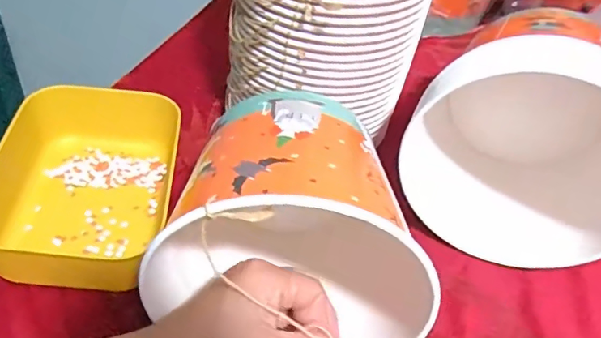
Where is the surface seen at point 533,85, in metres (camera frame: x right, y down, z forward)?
(0.202, -0.073, 0.502)

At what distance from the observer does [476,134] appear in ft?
1.753

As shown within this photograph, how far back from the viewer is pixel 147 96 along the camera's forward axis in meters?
0.447

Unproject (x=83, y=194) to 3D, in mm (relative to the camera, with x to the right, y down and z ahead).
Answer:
(-195, 23, 429)

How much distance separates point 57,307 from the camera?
13.22 inches

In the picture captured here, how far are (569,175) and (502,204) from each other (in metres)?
0.109

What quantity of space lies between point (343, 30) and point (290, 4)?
0.048 m

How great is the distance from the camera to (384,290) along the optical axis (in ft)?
1.314

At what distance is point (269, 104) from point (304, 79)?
0.099 m

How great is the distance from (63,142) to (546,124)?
1.454 feet

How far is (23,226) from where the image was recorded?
0.384 m

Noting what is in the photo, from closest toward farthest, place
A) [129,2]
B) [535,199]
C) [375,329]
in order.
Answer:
1. [375,329]
2. [535,199]
3. [129,2]

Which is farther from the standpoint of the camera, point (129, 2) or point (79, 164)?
point (129, 2)

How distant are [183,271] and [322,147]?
0.127 metres

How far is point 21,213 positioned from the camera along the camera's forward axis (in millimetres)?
390

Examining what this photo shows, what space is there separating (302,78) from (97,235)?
215 millimetres

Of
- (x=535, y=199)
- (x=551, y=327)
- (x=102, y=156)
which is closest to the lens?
(x=551, y=327)

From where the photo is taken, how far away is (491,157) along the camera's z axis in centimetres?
53.9

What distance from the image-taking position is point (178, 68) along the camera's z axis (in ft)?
1.920

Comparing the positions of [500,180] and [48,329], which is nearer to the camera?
[48,329]

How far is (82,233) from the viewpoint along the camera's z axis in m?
0.396

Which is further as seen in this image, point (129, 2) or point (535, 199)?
point (129, 2)

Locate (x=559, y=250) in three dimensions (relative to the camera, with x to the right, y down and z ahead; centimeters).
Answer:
(18.8, 6.2, 41.7)
